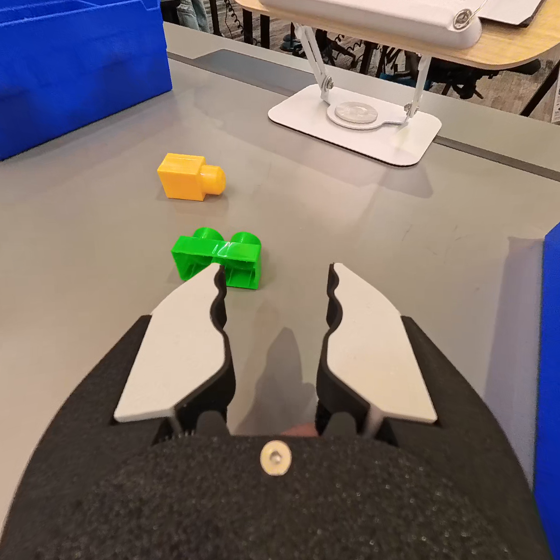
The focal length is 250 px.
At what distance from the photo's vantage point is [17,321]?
18.0 cm

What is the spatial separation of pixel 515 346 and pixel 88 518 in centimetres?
25.1

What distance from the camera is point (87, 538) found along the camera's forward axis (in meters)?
0.039

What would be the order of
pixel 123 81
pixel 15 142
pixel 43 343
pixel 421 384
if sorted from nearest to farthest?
pixel 421 384
pixel 43 343
pixel 15 142
pixel 123 81

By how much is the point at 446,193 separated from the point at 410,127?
144 millimetres

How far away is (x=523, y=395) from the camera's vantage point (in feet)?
0.544

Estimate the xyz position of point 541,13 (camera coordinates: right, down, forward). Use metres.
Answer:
(0.189, -0.192, 0.186)

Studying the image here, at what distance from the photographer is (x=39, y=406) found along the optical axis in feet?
0.492

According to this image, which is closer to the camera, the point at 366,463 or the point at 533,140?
the point at 366,463

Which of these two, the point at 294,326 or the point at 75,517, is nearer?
the point at 75,517

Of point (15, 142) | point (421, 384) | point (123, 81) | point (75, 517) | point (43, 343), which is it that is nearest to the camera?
point (75, 517)

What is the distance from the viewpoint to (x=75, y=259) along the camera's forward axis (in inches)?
8.41

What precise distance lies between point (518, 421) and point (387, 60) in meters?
2.286

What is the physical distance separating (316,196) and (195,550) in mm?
278

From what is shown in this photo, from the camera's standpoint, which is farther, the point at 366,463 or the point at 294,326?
the point at 294,326

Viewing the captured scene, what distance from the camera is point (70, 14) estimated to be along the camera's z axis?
271mm

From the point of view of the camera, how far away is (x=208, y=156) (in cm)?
31.3

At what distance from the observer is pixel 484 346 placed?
184 millimetres

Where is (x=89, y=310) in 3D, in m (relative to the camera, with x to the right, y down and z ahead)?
(-0.143, 0.023, 0.187)

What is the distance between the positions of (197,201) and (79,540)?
26.2cm

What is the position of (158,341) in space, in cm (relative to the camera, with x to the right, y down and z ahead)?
(-3.9, 1.9, 7.9)

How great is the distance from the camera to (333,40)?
2.321 m

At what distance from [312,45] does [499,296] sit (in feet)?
1.187
